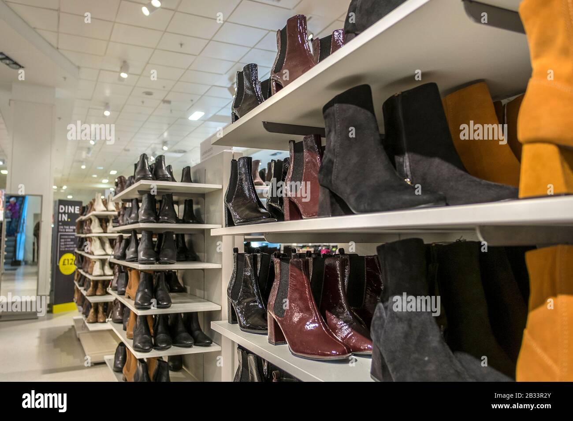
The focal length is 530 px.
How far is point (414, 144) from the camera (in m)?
1.560
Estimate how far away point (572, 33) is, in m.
1.290
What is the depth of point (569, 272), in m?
1.324
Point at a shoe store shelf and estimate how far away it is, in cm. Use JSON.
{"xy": [297, 362], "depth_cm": 175.6}
